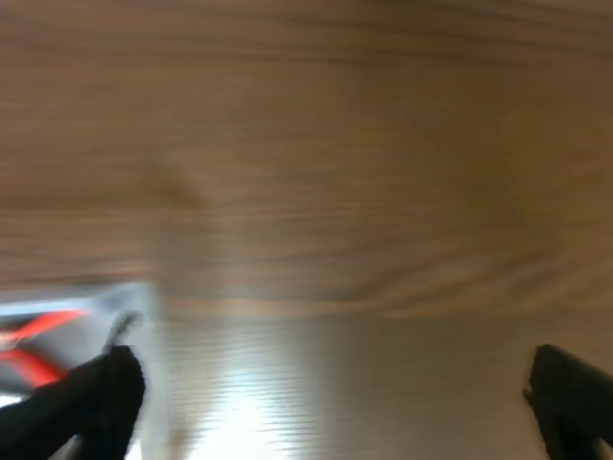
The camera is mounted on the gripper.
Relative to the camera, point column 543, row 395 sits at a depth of 0.086 m.
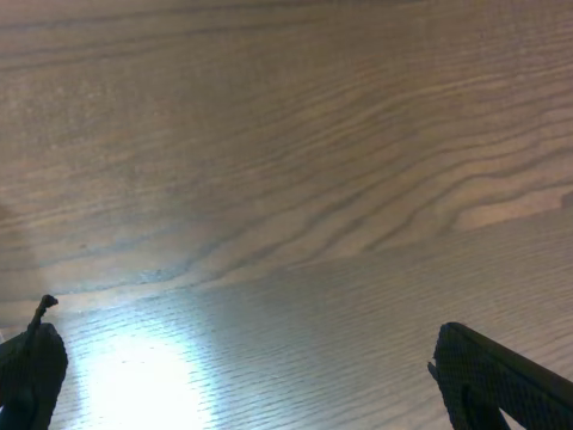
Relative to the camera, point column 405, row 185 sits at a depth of 0.331 m.
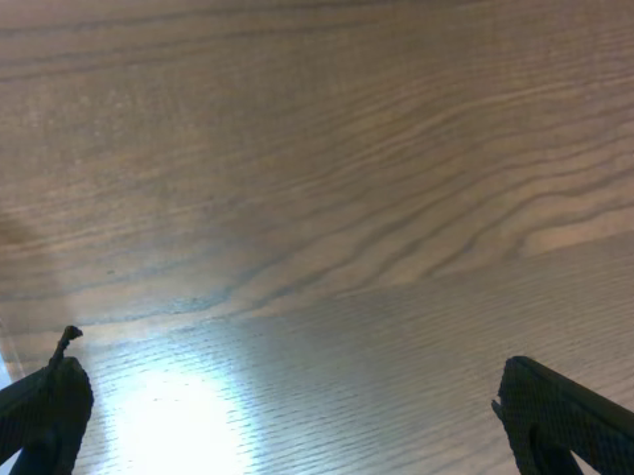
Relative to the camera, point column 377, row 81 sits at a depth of 0.308 m.
